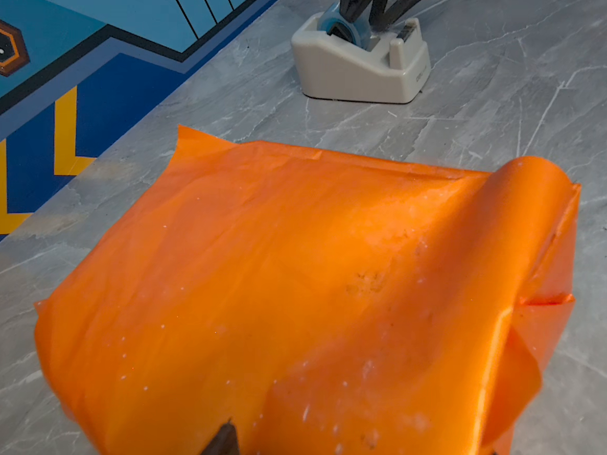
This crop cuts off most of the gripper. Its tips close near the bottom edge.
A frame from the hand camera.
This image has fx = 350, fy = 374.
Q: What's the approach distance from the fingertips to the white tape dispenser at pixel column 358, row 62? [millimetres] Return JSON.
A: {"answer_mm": 261}
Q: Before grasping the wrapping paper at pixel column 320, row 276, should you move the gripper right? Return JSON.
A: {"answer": false}
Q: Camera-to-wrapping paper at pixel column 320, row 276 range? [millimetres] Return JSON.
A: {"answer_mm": 116}
